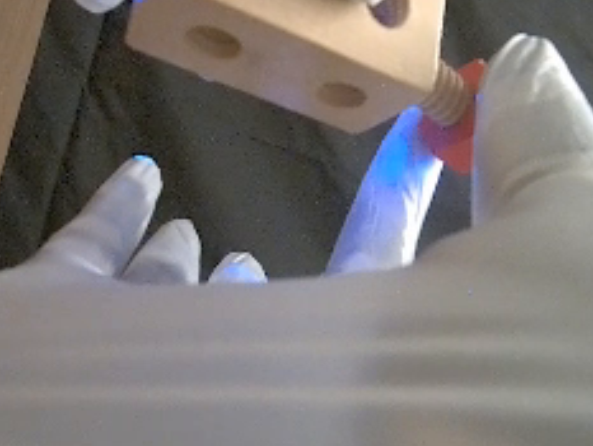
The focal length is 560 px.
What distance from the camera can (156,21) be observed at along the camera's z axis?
11.9 centimetres

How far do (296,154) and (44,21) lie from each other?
285 mm

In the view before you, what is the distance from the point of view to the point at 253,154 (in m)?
0.62

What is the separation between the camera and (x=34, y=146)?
55.0 centimetres

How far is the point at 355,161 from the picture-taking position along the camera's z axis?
2.165 feet

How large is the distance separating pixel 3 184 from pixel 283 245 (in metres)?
0.29

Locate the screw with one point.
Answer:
(451, 108)

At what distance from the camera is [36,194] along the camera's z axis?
550mm

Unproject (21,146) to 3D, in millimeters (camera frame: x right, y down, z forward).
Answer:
(-273, -69, 546)

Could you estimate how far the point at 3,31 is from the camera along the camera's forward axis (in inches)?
17.16

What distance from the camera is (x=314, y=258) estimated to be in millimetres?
642

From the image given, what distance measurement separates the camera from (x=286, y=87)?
0.436 feet

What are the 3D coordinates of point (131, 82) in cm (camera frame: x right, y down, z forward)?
(-17.3, -13.4, 58.1)

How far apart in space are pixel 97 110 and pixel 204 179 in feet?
0.41
